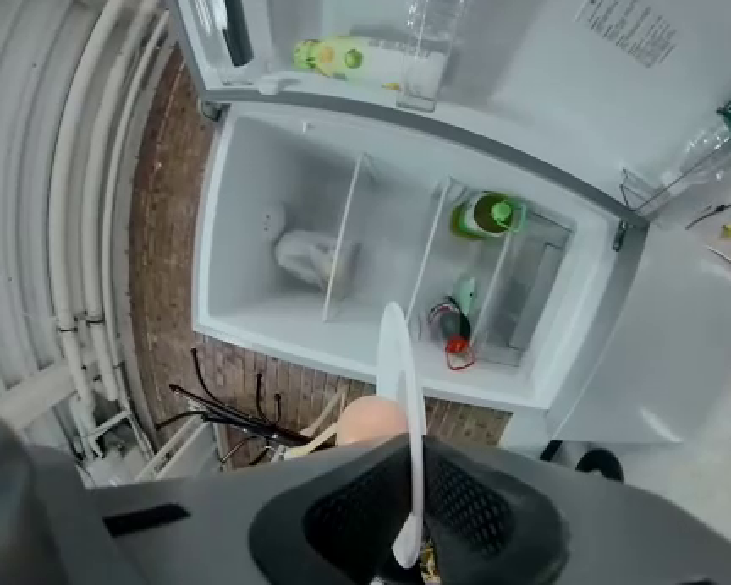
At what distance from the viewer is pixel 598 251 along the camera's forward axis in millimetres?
374

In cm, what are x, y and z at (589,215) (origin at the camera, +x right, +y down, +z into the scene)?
(44.1, -17.0, 38.6)

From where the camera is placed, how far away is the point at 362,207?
0.85 metres

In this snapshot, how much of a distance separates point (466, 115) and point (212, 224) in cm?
48.0

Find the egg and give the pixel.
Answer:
(364,425)

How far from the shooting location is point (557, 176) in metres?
0.30

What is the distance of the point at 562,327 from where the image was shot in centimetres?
43.5

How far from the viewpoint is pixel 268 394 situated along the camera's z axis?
51.61 inches

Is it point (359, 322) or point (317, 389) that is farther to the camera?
point (317, 389)

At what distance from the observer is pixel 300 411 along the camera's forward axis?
1.29m

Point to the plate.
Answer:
[400,379]

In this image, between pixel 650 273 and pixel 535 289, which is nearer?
pixel 650 273

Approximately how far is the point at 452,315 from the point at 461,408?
71.6 cm

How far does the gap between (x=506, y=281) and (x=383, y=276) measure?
441 millimetres

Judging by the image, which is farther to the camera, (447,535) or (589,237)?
(589,237)

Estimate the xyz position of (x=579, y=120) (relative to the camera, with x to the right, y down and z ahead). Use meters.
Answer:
(0.225, -0.203, 0.196)

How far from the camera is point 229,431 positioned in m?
1.45

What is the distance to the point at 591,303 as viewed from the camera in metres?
0.39

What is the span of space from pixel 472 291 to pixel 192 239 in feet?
4.01
